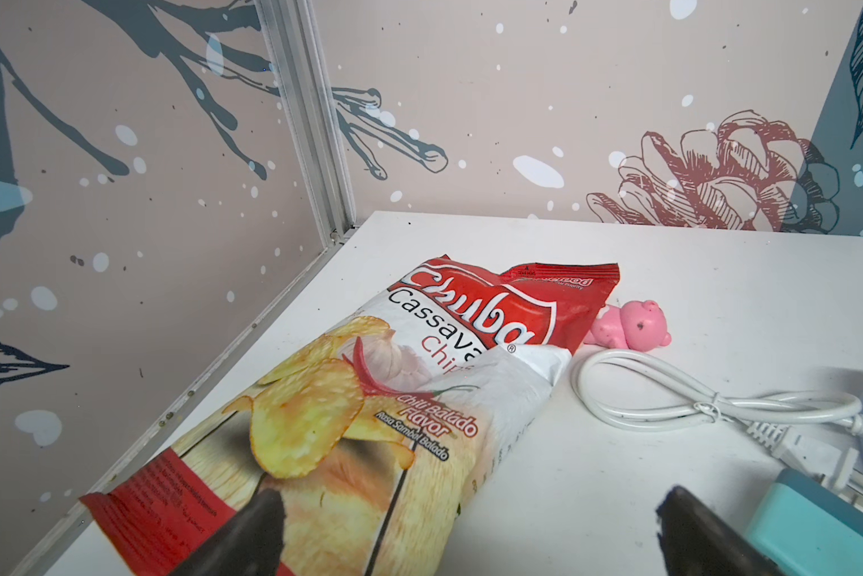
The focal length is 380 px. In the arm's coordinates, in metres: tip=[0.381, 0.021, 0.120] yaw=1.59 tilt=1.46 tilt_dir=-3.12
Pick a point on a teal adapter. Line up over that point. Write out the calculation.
Teal adapter: at (815, 542)
Where the gripper would land: below the image
Offset right in the image ≈ 0.144 m
Offset up in the image ≈ 0.027 m
Image right, in the arm's axes = (cos(yaw), sin(yaw)) = (cos(1.59), sin(1.59)) = (-0.019, 1.000)
Image up, in the arm's axes = (-sin(yaw), cos(yaw)) = (-1.000, -0.019)
Move = offset right × image right + offset up × image up = 0.144 × (-0.019, 1.000) + 0.027 × (-1.000, -0.019) = (-0.030, 0.143) m
Goal = tip + move = (0.381, 0.021) + (-0.030, 0.143) = (0.351, 0.164) m
Length of the move = √((-0.030)² + 0.143²) = 0.146 m
Already lined up (within 0.02 m)? 0.146 ≥ 0.02, so no
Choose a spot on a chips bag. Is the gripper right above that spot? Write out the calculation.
Chips bag: at (340, 426)
Where the gripper would land: below the image
Offset right in the image ≈ -0.061 m
Offset up in the image ≈ 0.065 m
Image right, in the arm's axes = (cos(yaw), sin(yaw)) = (cos(1.59), sin(1.59)) = (-0.019, 1.000)
Image up, in the arm's axes = (-sin(yaw), cos(yaw)) = (-1.000, -0.019)
Move = offset right × image right + offset up × image up = -0.061 × (-0.019, 1.000) + 0.065 × (-1.000, -0.019) = (-0.064, -0.062) m
Goal = tip + move = (0.381, 0.021) + (-0.064, -0.062) = (0.317, -0.041) m
Length of the move = √((-0.064)² + (-0.062)²) = 0.089 m
Lined up (within 0.02 m)? 0.089 ≥ 0.02, so no
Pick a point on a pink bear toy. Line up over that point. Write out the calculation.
Pink bear toy: at (631, 327)
Where the gripper would land: below the image
Offset right in the image ≈ 0.115 m
Offset up in the image ≈ 0.161 m
Image right, in the arm's axes = (cos(yaw), sin(yaw)) = (cos(1.59), sin(1.59)) = (-0.019, 1.000)
Image up, in the arm's axes = (-sin(yaw), cos(yaw)) = (-1.000, -0.019)
Move = offset right × image right + offset up × image up = 0.115 × (-0.019, 1.000) + 0.161 × (-1.000, -0.019) = (-0.163, 0.112) m
Goal = tip + move = (0.381, 0.021) + (-0.163, 0.112) = (0.218, 0.133) m
Length of the move = √((-0.163)² + 0.112²) = 0.198 m
Already lined up (within 0.02 m)? 0.198 ≥ 0.02, so no
